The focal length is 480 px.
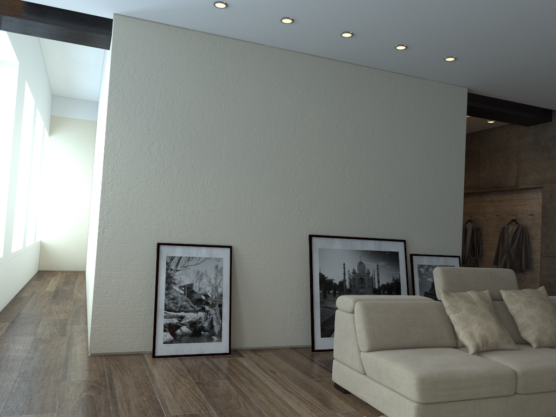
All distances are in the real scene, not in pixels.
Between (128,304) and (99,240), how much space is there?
62 cm

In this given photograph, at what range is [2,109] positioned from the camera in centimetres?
574

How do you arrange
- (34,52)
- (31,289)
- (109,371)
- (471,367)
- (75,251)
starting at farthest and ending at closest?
(75,251)
(31,289)
(34,52)
(109,371)
(471,367)

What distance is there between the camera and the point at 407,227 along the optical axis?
5.39 m

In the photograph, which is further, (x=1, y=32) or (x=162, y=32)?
(x=1, y=32)

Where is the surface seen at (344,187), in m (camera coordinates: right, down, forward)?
(0.70, -0.23, 5.10)

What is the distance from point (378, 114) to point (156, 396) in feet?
11.9

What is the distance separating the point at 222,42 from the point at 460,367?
3495 millimetres

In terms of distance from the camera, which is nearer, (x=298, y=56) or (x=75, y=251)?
(x=298, y=56)

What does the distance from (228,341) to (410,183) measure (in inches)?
104

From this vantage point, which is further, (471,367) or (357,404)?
(357,404)

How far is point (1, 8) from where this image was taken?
4.20 meters

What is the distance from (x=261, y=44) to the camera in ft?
15.7

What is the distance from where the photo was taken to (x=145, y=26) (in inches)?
172

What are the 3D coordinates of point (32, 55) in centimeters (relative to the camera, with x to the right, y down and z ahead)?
(-353, -221, 692)

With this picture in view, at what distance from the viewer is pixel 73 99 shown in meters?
11.0

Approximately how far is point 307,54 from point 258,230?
1.89m

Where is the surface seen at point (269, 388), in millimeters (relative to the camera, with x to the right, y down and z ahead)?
(-65, 1314, 3514)

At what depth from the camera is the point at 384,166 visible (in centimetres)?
529

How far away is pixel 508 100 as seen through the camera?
6167 mm

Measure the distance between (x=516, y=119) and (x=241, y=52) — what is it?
13.8ft

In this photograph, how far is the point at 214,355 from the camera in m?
4.33

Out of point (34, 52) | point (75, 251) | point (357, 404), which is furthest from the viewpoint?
point (75, 251)
